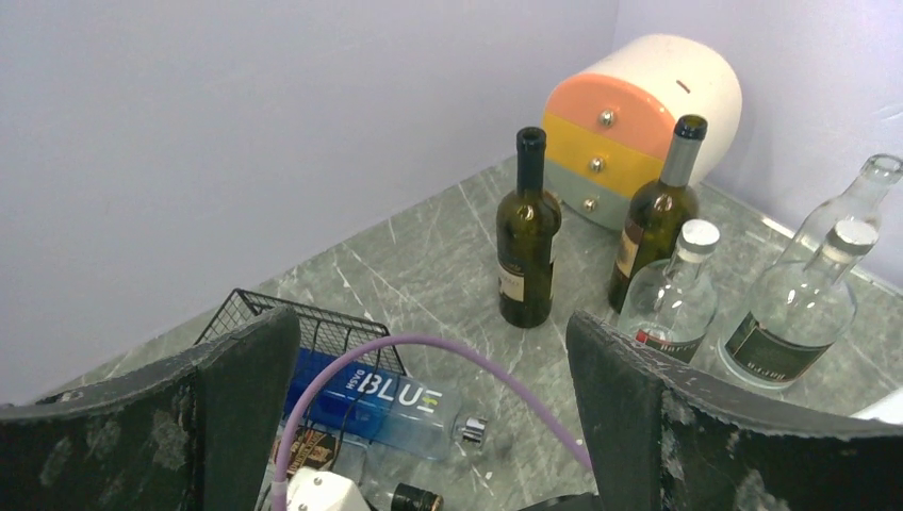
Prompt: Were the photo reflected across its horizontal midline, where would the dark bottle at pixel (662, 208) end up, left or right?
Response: Right.

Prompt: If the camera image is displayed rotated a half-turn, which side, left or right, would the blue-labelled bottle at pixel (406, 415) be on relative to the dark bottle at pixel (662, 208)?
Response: Right.

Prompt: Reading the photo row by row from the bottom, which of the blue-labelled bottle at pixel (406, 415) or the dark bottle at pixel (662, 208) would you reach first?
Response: The blue-labelled bottle.

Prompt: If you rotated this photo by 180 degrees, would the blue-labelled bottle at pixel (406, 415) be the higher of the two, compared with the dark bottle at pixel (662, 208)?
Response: Yes.

